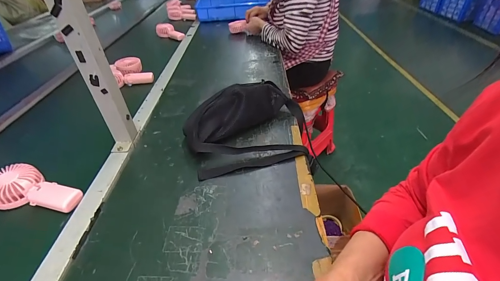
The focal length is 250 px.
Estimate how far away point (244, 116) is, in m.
0.529
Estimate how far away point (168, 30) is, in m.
1.264
